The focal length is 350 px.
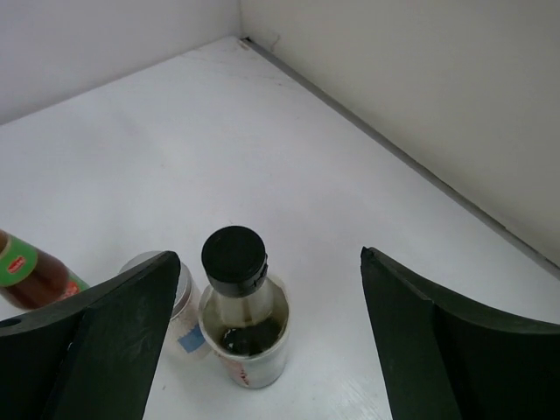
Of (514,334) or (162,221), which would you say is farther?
(162,221)

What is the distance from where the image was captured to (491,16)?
1.191 ft

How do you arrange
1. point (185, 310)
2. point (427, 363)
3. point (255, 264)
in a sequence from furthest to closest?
point (185, 310) > point (255, 264) > point (427, 363)

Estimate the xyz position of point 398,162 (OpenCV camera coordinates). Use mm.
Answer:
(180, -77, 531)

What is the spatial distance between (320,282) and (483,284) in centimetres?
20.0

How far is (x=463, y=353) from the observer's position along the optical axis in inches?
2.61

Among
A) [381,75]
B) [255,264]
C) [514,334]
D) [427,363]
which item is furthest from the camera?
[381,75]

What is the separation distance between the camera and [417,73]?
1.533 feet

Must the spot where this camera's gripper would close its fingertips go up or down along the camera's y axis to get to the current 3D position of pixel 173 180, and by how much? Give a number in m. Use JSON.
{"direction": "up", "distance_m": 0.066}

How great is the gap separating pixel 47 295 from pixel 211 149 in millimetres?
306

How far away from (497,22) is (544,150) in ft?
0.496

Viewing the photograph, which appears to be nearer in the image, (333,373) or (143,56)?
(333,373)

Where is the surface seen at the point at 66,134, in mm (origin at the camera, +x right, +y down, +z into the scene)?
(-349, -127, 555)

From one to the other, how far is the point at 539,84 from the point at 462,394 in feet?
1.358

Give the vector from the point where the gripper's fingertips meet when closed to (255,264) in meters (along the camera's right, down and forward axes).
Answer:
(-0.007, 0.005, 0.013)

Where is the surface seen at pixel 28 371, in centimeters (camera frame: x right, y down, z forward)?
(-4.6, 2.9, 6.2)

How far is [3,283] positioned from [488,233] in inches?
21.20

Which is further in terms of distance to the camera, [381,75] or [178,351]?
[381,75]

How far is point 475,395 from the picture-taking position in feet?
0.210

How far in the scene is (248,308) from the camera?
196 mm

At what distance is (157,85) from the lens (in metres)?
0.632

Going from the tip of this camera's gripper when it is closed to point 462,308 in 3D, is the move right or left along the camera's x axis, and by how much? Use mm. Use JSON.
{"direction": "right", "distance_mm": 48}

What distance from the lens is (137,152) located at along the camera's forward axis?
1.753ft

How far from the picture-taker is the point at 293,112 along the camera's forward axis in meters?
0.594

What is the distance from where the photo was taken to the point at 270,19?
654 millimetres

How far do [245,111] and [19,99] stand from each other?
0.384m

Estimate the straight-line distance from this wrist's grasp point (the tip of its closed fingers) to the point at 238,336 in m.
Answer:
0.093
